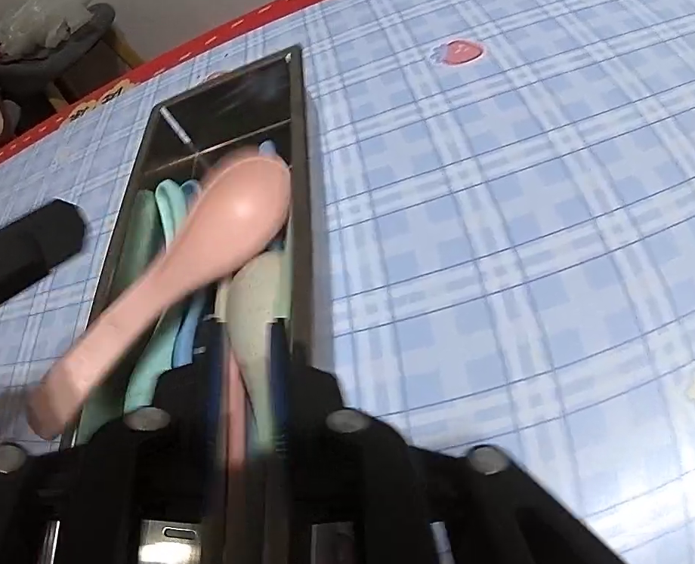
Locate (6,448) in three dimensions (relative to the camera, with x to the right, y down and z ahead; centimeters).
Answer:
(-5.7, 3.2, 6.2)

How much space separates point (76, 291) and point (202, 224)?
0.12 meters

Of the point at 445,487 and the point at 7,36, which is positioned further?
the point at 7,36

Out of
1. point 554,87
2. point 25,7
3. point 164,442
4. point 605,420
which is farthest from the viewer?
point 25,7

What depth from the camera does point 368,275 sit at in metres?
0.18

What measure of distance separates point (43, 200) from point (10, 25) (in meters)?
0.77

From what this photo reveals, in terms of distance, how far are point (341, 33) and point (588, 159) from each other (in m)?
0.19

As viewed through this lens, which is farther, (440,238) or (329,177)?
(329,177)

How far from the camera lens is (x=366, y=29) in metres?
0.28

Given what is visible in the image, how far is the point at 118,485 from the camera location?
62 millimetres

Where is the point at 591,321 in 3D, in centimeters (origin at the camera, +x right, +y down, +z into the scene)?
(8.5, 1.6, 14.5)

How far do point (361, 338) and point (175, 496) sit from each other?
0.11 metres

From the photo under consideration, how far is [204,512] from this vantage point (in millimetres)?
70

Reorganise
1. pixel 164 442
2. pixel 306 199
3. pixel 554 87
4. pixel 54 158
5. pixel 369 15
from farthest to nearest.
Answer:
pixel 54 158, pixel 369 15, pixel 554 87, pixel 306 199, pixel 164 442

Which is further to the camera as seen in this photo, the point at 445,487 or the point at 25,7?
the point at 25,7

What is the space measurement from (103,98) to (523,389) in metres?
0.43

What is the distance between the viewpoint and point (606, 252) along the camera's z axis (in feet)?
0.51

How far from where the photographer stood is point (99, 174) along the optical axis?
0.30 meters

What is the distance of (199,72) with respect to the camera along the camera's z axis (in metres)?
0.33

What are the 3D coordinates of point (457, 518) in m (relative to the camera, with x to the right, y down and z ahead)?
(0.021, 0.042, 0.074)

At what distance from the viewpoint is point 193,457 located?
0.07 meters

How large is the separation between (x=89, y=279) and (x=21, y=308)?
2.57 inches

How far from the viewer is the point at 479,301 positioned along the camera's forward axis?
0.537 feet
